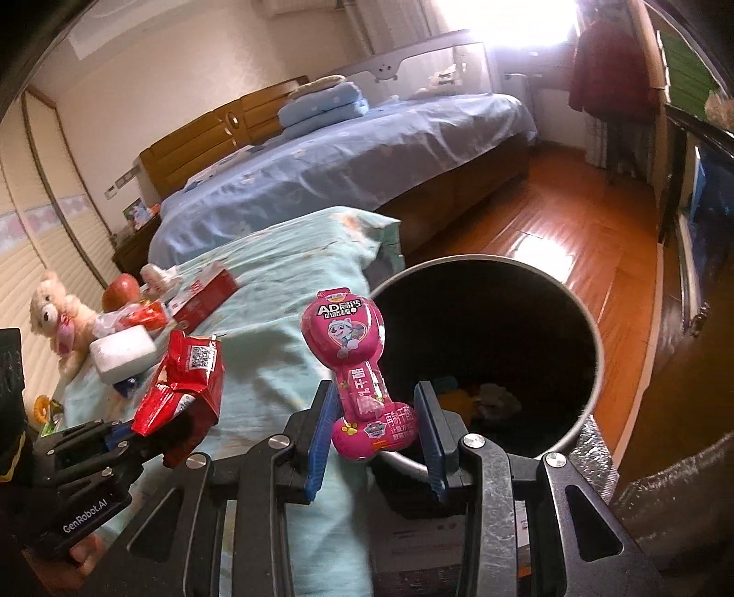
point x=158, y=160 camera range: 56.8 in.
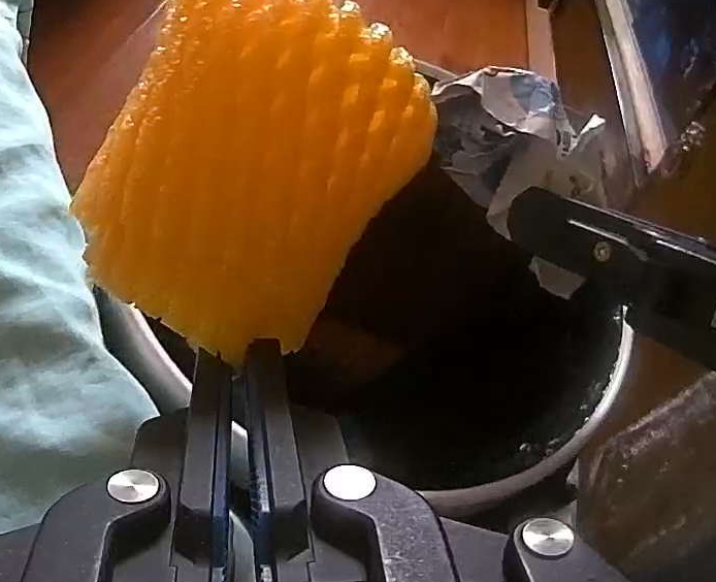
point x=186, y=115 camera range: 4.1 in.
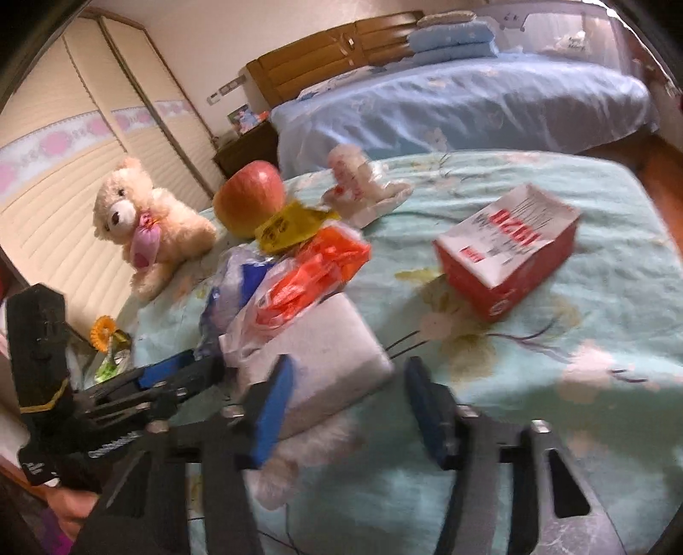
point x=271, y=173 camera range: 9.9 in.
